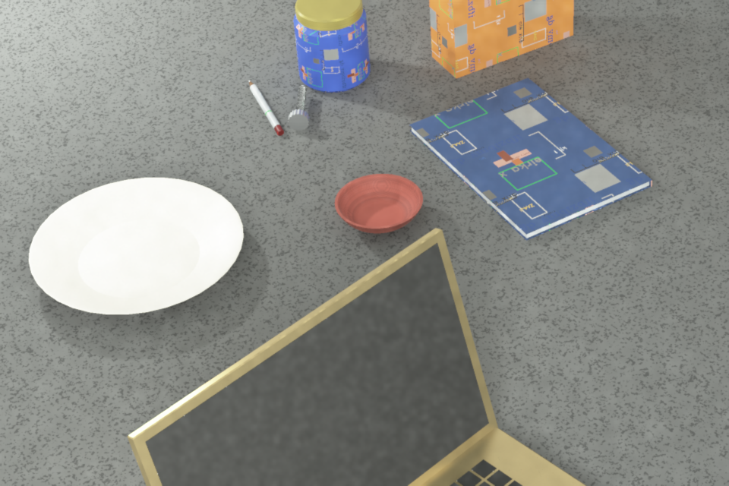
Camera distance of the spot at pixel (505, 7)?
2.12 m
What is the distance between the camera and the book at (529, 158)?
2.00 m
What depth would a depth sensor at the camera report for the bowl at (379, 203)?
1.96 m
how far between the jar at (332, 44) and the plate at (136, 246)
0.34 m
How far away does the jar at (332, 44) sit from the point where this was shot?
2.08 m
